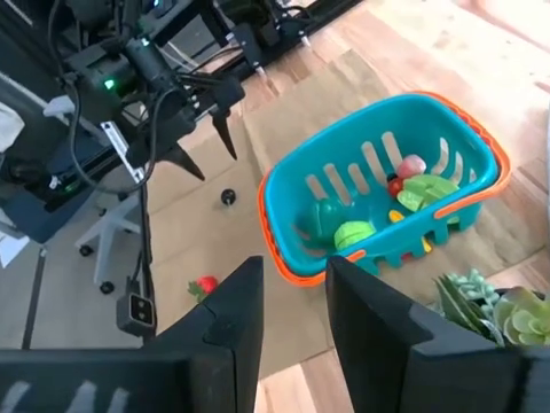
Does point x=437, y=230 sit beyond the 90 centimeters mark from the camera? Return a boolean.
false
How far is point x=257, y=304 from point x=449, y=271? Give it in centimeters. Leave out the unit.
36.3
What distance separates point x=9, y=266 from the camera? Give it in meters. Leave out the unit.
2.598
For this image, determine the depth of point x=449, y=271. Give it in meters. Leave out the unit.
0.390
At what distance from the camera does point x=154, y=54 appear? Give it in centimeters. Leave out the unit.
42.0
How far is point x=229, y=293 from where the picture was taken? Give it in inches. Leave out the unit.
3.1
